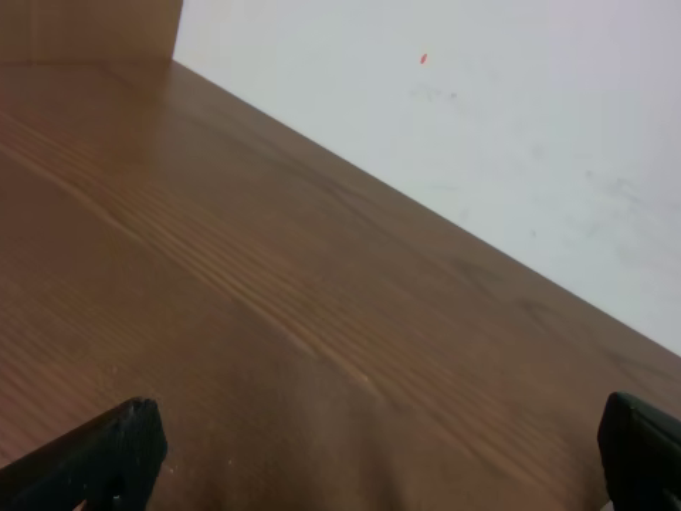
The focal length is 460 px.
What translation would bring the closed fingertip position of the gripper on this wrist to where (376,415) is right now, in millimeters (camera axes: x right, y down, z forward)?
(20, 76, 220)

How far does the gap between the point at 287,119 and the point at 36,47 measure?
29.5 centimetres

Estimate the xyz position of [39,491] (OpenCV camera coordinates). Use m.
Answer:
(-0.041, 0.032, 0.065)

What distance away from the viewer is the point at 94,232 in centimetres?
35.9

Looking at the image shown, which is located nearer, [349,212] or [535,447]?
[535,447]

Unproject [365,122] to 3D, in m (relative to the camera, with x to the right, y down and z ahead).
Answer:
(0.034, -0.177, 0.613)

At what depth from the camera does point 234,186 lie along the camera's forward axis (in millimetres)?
485

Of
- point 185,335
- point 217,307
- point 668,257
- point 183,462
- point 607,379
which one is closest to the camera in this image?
point 183,462

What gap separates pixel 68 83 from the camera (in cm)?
52.9

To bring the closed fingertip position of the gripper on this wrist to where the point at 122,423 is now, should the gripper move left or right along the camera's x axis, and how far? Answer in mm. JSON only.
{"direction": "left", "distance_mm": 44}

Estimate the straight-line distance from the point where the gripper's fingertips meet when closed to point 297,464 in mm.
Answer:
194

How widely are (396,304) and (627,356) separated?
29.9 centimetres

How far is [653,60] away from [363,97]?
12.94 inches

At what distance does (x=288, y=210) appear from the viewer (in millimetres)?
485

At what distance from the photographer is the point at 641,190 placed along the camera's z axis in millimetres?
504

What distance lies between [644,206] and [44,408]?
0.585 meters

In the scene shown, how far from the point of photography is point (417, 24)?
540 millimetres

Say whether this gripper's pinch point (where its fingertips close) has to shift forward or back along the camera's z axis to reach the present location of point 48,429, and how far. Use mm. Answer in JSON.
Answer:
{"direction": "forward", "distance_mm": 140}

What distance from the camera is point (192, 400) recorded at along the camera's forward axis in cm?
27.5

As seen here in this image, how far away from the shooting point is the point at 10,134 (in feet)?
1.368

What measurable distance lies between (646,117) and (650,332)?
271 millimetres

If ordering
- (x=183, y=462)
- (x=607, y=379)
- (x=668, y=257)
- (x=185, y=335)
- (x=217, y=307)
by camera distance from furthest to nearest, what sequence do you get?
(x=668, y=257)
(x=607, y=379)
(x=217, y=307)
(x=185, y=335)
(x=183, y=462)

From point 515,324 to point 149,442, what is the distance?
0.440 m

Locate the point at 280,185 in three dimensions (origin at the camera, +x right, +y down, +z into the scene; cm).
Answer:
(-6.6, -7.9, 52.3)

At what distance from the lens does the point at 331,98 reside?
62.1 cm

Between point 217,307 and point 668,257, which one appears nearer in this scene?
point 217,307

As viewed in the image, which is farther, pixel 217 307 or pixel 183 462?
pixel 217 307
